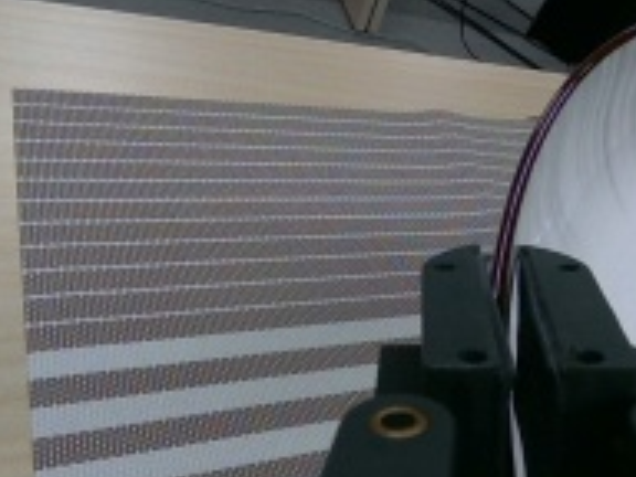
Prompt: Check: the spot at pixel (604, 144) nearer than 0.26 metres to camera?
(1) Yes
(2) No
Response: 1

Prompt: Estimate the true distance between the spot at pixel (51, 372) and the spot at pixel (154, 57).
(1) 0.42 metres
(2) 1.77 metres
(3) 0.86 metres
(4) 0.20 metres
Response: 4

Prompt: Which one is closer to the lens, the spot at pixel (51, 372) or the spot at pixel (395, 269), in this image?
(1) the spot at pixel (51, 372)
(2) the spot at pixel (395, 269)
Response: 1

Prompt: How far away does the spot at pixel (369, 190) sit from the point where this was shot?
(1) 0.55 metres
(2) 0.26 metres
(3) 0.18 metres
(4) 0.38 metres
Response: 4

